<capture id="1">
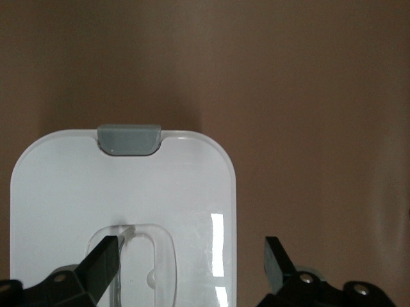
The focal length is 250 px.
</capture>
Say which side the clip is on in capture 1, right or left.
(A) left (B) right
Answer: (A) left
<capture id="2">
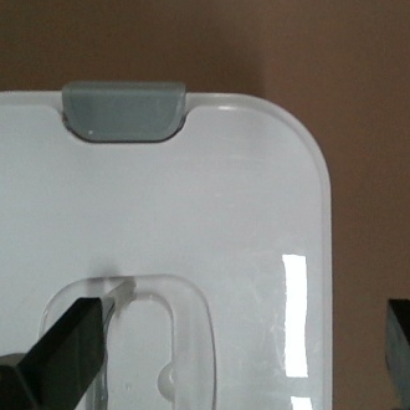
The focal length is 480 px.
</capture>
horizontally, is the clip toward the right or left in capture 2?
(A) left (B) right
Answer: (A) left
